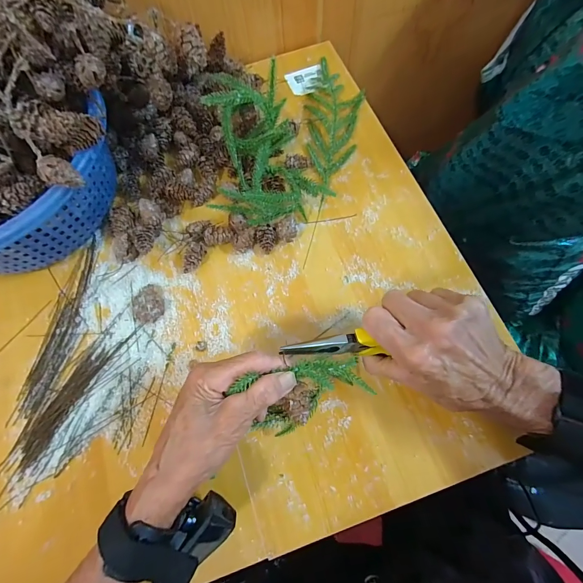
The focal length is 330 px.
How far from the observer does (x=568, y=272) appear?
0.556 m

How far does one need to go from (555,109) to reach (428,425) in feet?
1.218

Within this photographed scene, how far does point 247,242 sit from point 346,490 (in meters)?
0.266

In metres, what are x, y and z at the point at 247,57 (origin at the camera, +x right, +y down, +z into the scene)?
(-0.067, -0.356, 0.505)

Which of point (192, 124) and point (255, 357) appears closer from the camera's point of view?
point (255, 357)

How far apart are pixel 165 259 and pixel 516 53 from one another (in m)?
0.715

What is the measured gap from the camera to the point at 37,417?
0.335 m

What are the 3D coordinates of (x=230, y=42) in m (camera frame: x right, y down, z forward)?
(-0.089, -0.362, 0.482)

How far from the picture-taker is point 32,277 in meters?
0.390

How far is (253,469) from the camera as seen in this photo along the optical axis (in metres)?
0.309

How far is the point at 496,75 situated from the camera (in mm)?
624

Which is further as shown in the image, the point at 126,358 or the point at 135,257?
the point at 135,257

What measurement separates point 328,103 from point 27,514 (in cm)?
55.9

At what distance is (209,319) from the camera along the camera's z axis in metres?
0.362

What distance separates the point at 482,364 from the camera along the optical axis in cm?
23.6

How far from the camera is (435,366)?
23.3 cm

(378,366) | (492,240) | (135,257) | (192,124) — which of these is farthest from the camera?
(492,240)

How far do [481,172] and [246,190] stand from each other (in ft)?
1.175

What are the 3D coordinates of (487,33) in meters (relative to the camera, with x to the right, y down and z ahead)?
(0.393, -0.517, 0.665)

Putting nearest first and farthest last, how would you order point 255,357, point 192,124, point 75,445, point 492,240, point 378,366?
1. point 255,357
2. point 378,366
3. point 75,445
4. point 192,124
5. point 492,240

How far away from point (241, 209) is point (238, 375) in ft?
0.696

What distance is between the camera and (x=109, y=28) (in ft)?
1.002

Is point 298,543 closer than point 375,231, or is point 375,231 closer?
point 298,543
